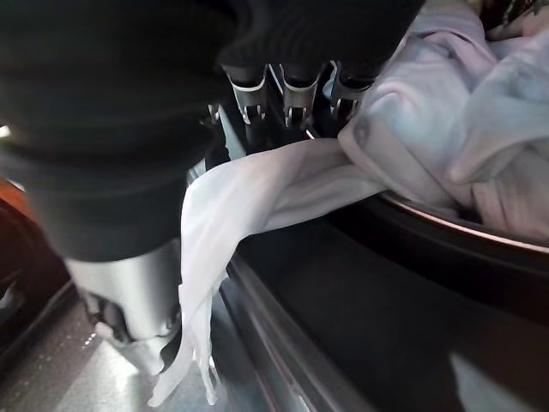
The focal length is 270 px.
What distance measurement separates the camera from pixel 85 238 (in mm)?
71

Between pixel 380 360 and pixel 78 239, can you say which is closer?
pixel 78 239

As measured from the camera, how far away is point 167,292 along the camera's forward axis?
0.09m

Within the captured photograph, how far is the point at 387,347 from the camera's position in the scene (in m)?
0.10

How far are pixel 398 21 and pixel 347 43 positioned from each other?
0.01 m

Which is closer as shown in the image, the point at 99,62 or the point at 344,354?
the point at 99,62

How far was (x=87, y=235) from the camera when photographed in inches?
2.79

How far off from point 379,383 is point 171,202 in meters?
0.09

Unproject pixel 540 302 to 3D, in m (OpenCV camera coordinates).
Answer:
(0.103, 0.031, 0.098)

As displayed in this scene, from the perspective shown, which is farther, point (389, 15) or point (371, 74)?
point (371, 74)

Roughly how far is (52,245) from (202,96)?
0.196ft

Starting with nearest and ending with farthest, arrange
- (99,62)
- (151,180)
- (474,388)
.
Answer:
(99,62)
(151,180)
(474,388)

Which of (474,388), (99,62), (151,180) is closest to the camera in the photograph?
(99,62)

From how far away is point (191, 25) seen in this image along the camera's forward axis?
0.153ft

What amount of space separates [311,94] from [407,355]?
0.396 ft

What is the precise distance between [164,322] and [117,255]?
0.03 meters

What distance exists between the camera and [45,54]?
4.1cm

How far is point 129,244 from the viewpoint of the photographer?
0.246 ft

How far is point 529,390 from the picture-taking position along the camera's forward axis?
88 mm

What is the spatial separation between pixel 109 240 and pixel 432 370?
0.385 ft

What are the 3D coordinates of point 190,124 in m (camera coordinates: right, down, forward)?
(-0.016, -0.022, 0.063)

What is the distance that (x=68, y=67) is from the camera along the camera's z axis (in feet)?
0.14

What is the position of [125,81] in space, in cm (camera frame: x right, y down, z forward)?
(-2.4, -2.4, 4.8)
